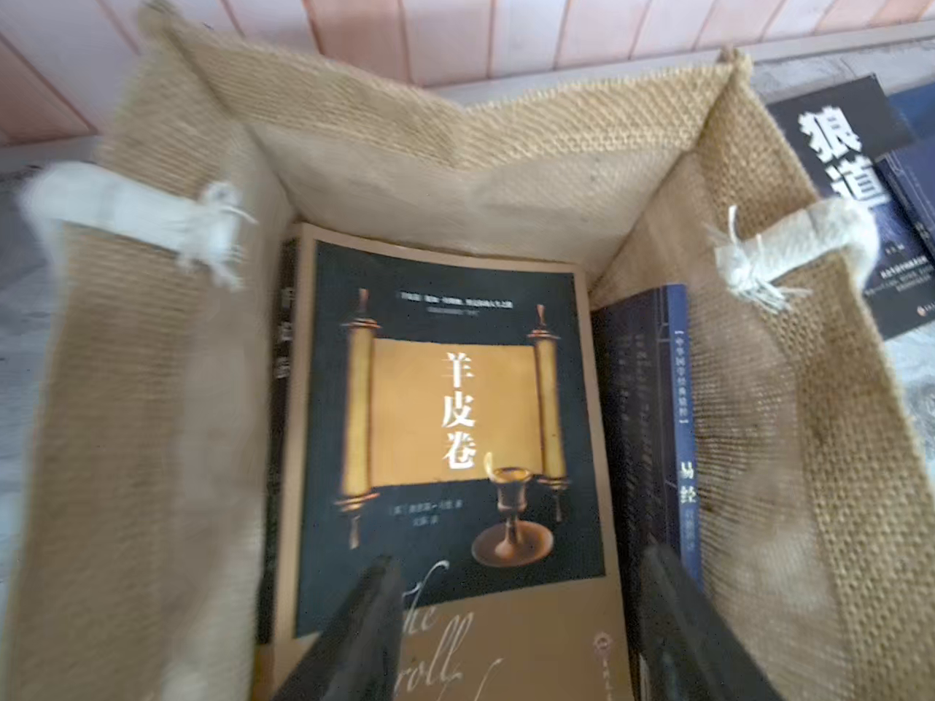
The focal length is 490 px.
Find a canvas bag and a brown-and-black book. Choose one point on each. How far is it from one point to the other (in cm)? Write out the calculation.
Canvas bag: pixel (600, 173), depth ≈ 18.3 cm
Brown-and-black book: pixel (440, 462), depth ≈ 20.4 cm
Gap in the image plane ≈ 12.5 cm
Depth gap = 20.4 - 18.3 = 2.1 cm
Distance = sqrt(gap in the image plane^2 + depth gap^2) = sqrt(12.5^2 + 2.1^2) = 12.7 cm
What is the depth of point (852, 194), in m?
0.411
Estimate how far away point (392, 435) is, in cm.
19.8
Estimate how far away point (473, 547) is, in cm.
20.0
